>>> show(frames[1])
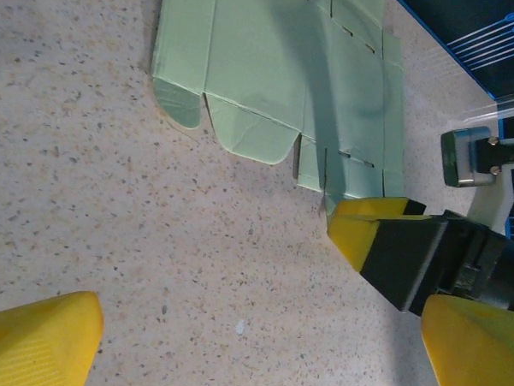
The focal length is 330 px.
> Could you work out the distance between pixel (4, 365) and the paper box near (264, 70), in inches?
10.5 in
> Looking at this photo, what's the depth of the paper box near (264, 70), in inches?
11.2 in
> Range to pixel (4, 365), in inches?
2.4 in
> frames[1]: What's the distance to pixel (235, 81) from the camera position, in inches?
10.3 in
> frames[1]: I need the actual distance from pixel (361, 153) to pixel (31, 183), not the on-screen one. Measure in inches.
12.1 in
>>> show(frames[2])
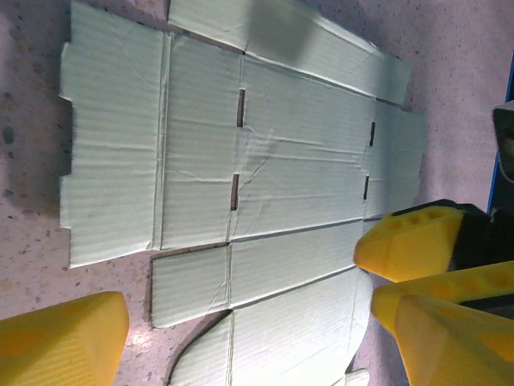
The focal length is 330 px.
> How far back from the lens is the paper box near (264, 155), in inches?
7.7 in
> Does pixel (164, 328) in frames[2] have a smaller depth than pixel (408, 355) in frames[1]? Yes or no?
yes
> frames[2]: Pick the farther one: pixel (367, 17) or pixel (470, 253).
pixel (367, 17)
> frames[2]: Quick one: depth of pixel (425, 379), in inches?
3.1 in
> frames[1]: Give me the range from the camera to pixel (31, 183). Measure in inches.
6.8 in
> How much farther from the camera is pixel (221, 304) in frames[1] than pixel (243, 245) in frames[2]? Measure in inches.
1.7 in
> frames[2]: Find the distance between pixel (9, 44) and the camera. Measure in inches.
4.3 in
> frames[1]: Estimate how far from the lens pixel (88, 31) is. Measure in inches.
7.7 in
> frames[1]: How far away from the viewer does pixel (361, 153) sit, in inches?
14.4 in
